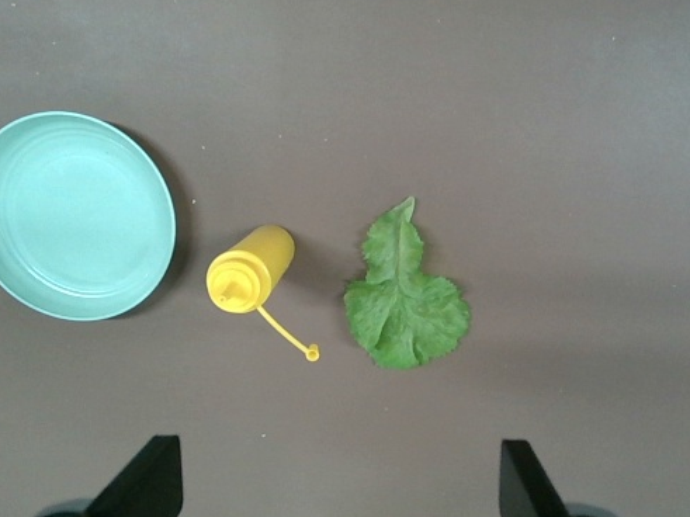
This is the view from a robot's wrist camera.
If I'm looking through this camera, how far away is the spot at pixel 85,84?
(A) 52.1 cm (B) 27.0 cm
(A)
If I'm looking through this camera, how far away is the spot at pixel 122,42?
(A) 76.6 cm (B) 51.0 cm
(B)
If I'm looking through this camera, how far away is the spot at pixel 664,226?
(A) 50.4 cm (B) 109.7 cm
(A)
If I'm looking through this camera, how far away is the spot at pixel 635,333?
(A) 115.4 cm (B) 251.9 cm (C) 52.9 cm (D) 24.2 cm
(C)
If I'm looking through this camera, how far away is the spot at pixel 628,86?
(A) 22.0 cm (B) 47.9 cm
(B)
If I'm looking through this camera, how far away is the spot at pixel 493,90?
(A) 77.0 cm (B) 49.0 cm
(B)
